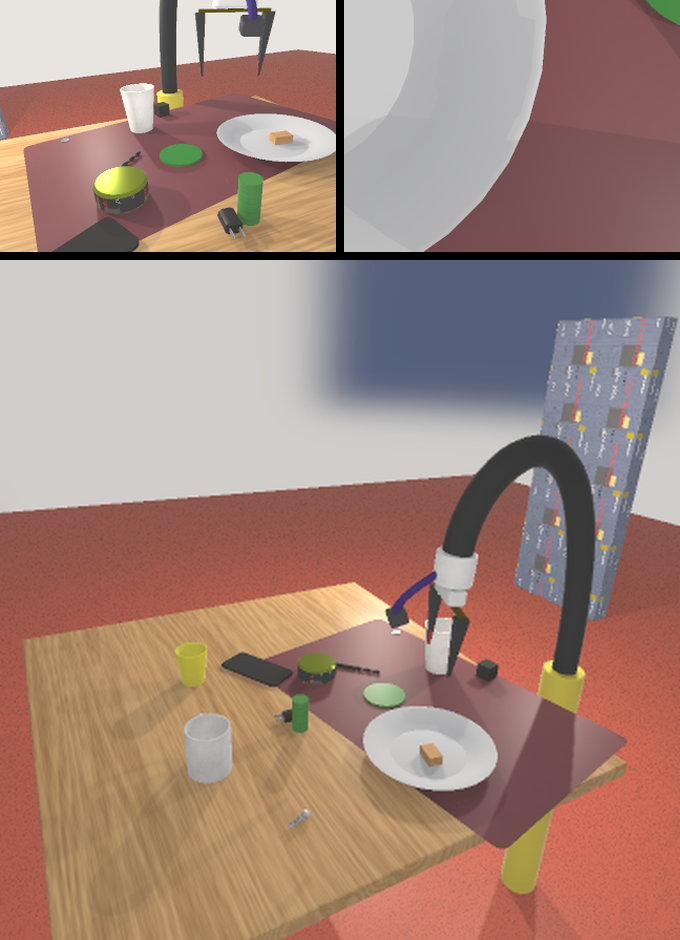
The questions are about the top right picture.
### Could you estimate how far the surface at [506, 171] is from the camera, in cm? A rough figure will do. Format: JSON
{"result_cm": 26}

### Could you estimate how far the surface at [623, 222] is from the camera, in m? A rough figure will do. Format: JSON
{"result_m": 0.28}

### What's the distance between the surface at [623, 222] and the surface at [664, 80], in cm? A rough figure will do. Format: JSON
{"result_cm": 7}

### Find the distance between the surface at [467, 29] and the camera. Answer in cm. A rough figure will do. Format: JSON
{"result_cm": 22}

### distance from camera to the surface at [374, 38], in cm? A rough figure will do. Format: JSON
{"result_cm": 22}

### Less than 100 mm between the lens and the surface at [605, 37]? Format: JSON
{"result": false}

